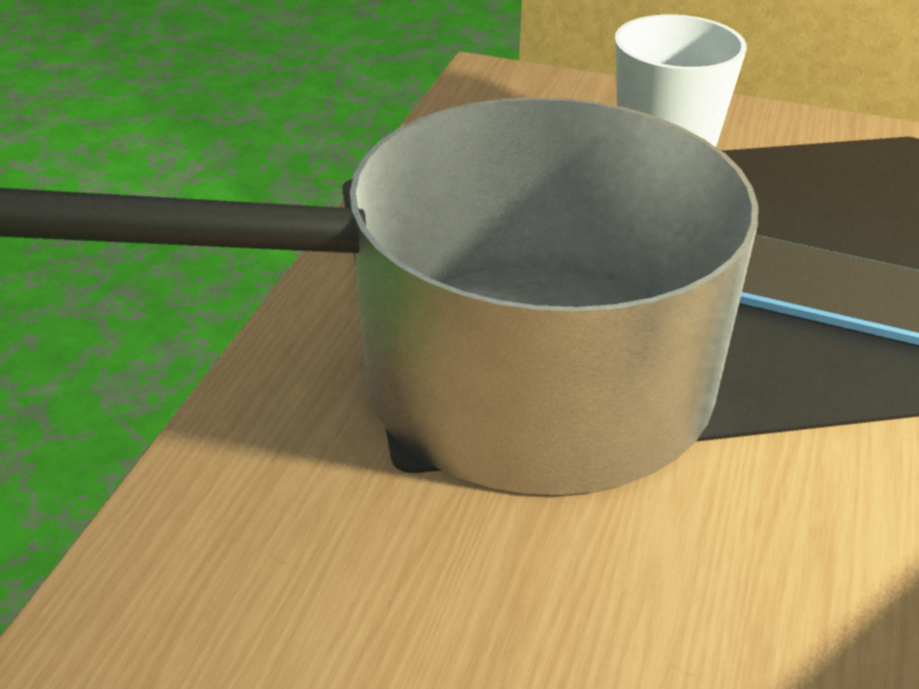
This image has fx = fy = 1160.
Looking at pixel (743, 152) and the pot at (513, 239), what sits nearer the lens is the pot at (513, 239).
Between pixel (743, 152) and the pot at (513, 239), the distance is twenty-three centimetres.
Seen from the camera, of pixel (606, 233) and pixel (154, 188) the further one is pixel (154, 188).
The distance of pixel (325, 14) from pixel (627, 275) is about two hundred sixteen centimetres.
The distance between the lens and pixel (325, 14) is two hundred seventy centimetres.
